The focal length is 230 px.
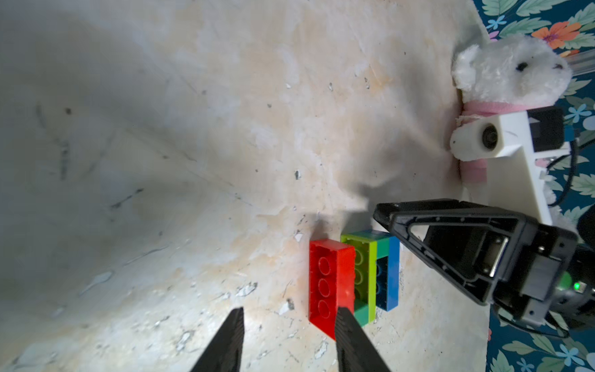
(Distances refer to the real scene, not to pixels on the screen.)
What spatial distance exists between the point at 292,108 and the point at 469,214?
14.5 centimetres

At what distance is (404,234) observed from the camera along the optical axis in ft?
0.601

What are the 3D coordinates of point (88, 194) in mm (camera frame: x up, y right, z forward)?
(-4, -98, 103)

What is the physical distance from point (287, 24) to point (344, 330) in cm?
18.8

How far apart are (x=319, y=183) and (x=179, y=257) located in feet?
0.378

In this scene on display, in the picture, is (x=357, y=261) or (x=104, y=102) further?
(x=357, y=261)

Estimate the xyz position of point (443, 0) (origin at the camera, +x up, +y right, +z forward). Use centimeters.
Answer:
(25.7, 21.7, 34.4)

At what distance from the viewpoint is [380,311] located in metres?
0.254

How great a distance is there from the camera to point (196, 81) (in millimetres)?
132

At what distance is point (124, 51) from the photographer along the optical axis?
0.111 meters

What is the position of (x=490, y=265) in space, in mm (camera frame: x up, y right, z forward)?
(-49, 128, 150)

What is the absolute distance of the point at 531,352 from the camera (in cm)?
53.0

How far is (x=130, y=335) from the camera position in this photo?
11.3cm

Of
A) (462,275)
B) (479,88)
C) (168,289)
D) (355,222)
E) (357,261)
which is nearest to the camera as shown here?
(168,289)

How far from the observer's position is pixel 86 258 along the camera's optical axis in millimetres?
103

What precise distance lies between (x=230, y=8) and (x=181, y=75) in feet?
0.182

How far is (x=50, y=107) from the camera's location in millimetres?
96

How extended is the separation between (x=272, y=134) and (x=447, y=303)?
1.352 feet

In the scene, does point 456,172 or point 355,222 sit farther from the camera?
point 456,172

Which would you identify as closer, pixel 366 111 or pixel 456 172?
pixel 366 111

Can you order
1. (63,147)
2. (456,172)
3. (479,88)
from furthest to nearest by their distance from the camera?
(456,172), (479,88), (63,147)

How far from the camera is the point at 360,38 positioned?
0.738 ft
